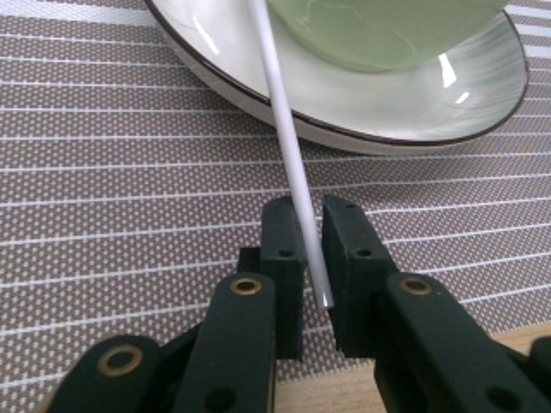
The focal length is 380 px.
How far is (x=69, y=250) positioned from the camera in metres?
0.110

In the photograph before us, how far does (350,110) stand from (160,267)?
0.100m

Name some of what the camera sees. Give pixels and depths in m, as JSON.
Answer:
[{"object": "green-glazed saucer", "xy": [457, 104], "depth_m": 0.172}, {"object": "thin white plastic chopstick", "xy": [290, 147], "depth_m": 0.093}]

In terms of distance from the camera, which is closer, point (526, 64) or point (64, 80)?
point (64, 80)

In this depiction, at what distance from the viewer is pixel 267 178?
141mm

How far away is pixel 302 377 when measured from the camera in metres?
0.109

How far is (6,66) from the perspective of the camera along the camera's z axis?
0.136 m

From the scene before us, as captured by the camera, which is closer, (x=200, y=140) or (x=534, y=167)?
(x=200, y=140)

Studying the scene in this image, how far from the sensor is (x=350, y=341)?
79mm

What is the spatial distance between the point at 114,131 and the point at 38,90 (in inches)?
1.27

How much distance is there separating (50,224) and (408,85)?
159 mm

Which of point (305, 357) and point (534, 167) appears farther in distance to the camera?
point (534, 167)

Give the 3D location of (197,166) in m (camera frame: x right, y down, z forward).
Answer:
(-0.028, -0.015, 0.136)

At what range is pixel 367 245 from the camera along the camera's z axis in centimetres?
7.9

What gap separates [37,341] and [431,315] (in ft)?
0.317

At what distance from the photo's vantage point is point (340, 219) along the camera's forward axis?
3.54 inches

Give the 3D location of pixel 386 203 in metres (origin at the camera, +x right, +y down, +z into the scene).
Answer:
(0.044, -0.001, 0.149)

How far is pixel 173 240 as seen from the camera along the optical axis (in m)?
0.120
